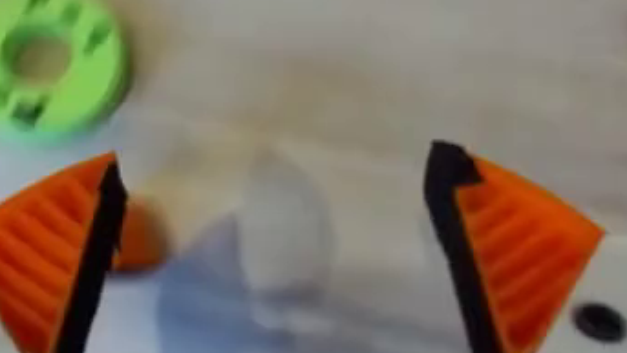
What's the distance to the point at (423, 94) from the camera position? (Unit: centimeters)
36.8 cm

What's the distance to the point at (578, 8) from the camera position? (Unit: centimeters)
38.5 cm

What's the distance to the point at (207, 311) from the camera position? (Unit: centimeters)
33.7 cm

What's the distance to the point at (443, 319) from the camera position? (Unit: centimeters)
34.4 cm

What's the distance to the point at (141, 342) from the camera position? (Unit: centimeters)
33.2 cm

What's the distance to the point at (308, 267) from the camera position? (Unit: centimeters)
34.5 cm

